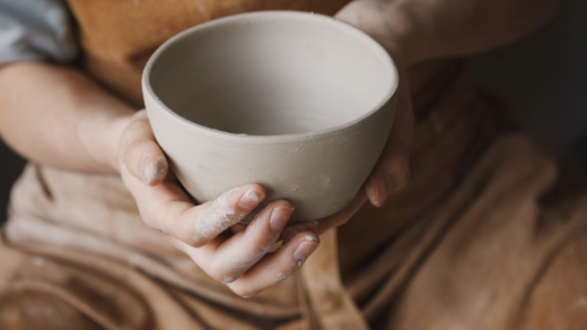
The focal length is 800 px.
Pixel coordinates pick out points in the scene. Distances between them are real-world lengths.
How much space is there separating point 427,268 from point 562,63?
845 mm

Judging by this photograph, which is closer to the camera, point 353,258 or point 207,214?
point 207,214

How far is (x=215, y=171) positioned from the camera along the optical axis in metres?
0.47

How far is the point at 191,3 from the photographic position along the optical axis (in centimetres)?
65

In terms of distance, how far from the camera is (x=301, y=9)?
66cm

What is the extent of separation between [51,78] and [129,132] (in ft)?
0.66

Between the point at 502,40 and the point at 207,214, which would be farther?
the point at 502,40

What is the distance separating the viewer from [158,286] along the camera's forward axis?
27.7 inches

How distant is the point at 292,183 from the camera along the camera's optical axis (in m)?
0.47

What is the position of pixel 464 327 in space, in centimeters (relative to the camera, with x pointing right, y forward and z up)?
(15, 69, -14)

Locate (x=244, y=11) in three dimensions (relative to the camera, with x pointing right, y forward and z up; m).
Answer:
(-0.04, 0.65, 0.13)

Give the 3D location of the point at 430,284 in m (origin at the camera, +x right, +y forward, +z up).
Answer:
(0.12, 0.71, -0.11)

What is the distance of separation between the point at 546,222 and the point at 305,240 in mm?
324

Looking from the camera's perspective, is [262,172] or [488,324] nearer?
[262,172]

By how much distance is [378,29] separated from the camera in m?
0.59

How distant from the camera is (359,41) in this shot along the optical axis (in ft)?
1.80

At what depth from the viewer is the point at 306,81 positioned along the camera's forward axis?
621 millimetres

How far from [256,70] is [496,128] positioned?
34cm

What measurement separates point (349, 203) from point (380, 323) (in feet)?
0.76

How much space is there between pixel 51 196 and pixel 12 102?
10cm

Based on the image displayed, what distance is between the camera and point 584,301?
2.17ft

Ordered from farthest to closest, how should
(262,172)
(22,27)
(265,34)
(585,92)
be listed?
(585,92)
(22,27)
(265,34)
(262,172)

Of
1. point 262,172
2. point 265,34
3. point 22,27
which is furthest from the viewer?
point 22,27
